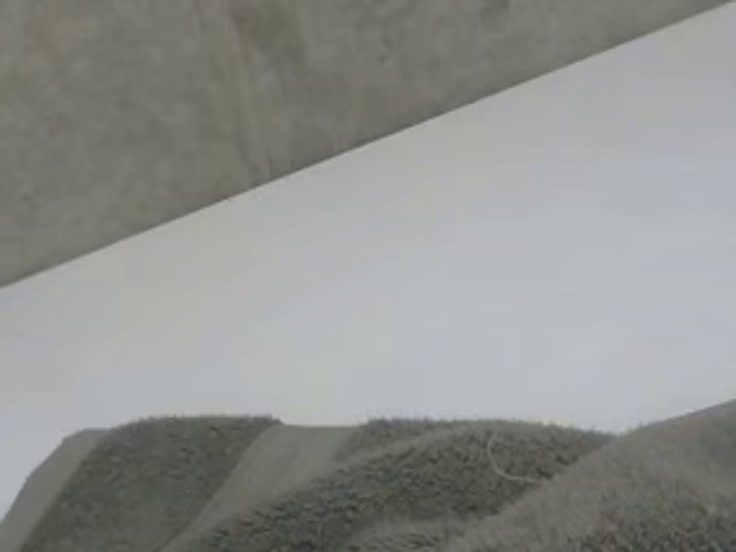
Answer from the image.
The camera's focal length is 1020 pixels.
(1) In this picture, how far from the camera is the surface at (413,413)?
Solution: Around 16.6 in.
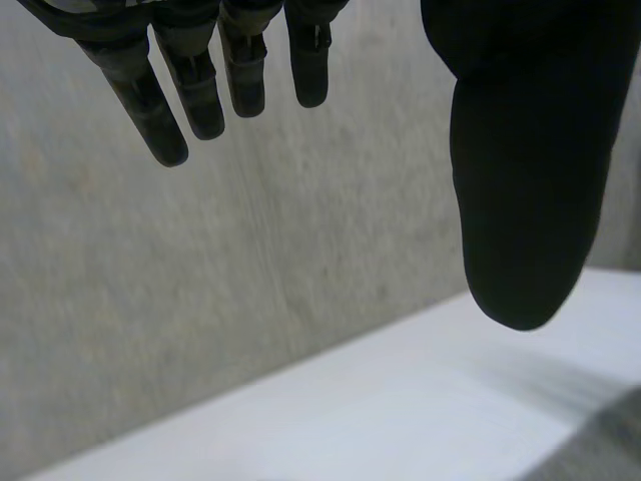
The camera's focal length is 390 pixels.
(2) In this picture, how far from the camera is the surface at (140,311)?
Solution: Around 24.4 in.
